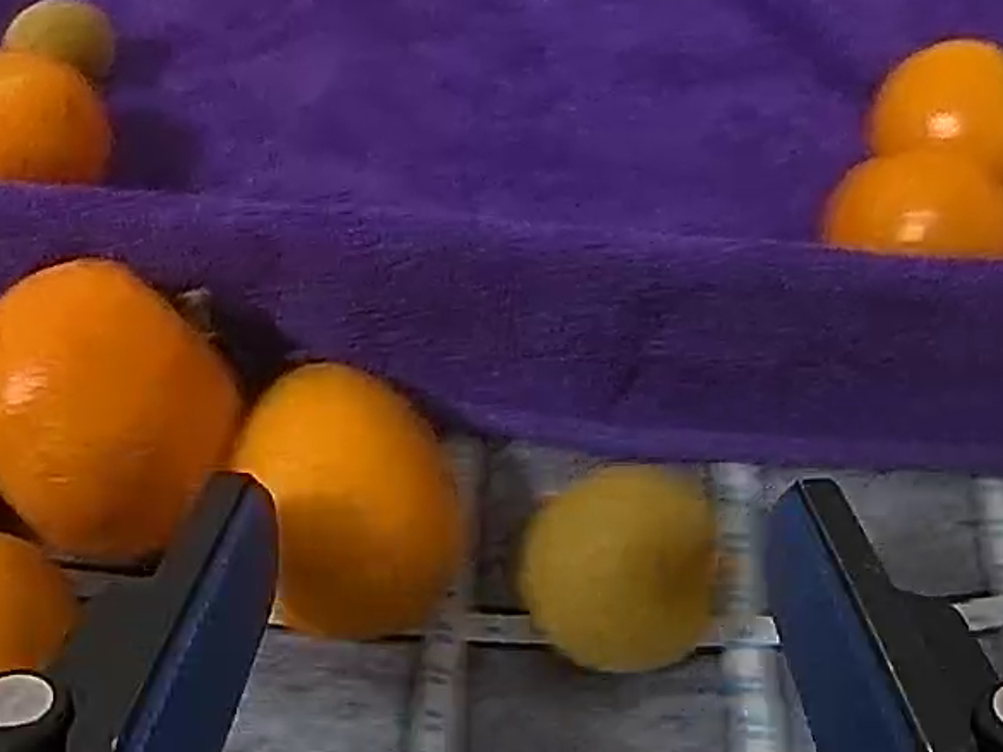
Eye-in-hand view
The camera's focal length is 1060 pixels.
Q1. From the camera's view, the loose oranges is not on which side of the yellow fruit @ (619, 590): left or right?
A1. right

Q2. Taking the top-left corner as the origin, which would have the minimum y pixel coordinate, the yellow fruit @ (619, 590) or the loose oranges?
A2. the loose oranges

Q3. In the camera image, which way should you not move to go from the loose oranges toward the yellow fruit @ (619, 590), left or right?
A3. left

